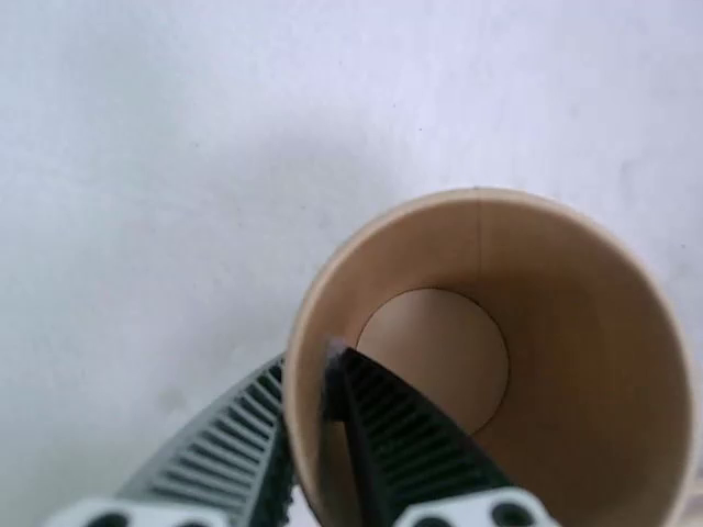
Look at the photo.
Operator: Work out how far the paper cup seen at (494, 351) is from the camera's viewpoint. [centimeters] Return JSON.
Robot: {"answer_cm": 15}
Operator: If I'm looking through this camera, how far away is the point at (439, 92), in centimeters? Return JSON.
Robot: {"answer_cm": 17}
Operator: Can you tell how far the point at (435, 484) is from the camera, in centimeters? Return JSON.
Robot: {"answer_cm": 8}
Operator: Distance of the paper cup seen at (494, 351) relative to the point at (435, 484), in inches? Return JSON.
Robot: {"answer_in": 3}
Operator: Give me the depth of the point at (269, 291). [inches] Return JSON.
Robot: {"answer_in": 7}
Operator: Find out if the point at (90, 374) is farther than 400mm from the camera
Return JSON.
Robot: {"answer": false}
